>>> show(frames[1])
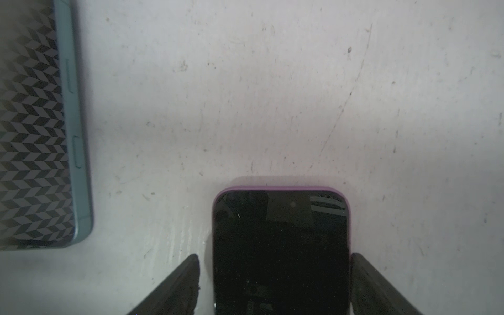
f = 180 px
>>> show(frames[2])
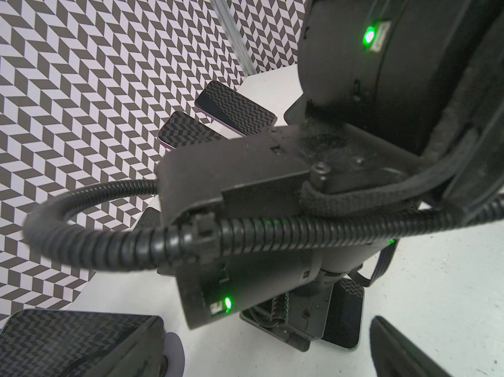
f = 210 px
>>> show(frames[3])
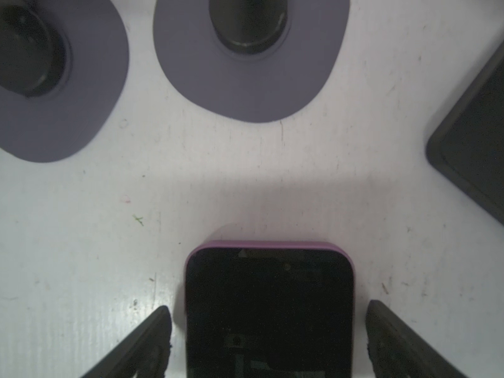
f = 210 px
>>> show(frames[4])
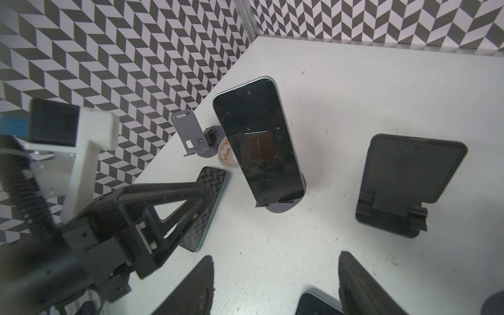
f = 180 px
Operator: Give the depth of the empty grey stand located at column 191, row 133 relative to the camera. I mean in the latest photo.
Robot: It's about 35.3 centimeters away.
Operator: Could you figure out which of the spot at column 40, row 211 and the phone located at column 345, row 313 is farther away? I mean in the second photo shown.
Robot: I'd go with the phone located at column 345, row 313.
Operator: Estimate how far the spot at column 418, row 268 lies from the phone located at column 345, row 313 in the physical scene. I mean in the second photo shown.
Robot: 9.2 centimeters or so.
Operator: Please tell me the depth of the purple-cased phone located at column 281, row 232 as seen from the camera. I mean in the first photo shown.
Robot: It's 8.9 centimeters away.
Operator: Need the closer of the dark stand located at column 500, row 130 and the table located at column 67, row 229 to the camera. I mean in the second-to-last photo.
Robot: The dark stand is closest.
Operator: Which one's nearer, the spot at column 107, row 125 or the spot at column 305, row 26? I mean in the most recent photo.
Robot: The spot at column 107, row 125.
